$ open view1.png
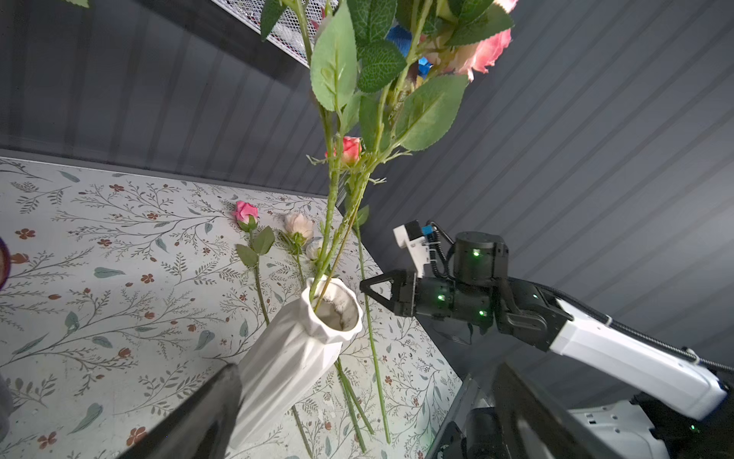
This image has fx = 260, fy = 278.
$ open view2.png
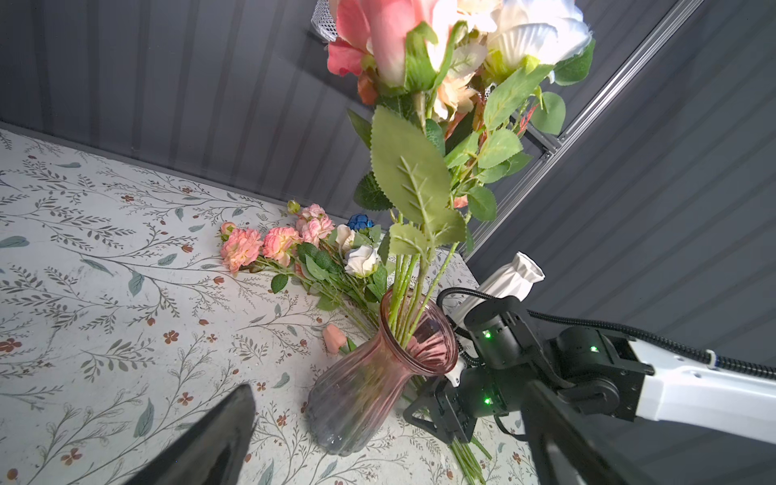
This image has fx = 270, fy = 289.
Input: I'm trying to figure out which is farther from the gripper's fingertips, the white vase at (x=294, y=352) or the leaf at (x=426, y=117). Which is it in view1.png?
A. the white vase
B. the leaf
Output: A
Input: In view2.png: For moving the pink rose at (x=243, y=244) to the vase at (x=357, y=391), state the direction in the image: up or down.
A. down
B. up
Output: A
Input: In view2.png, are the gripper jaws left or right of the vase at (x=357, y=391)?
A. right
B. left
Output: A
